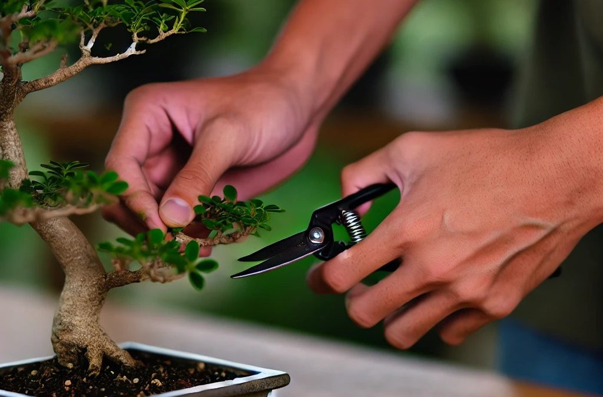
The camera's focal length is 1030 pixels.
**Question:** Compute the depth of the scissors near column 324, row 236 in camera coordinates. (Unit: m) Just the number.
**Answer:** 0.530

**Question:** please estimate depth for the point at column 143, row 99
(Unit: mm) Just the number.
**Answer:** 592

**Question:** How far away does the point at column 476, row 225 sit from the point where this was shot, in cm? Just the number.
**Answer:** 51.5

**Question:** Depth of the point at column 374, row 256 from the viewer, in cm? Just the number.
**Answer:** 53.1

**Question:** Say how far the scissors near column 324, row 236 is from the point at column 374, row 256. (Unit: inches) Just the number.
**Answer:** 1.1

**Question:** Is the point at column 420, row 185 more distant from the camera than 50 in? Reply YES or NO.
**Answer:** NO.

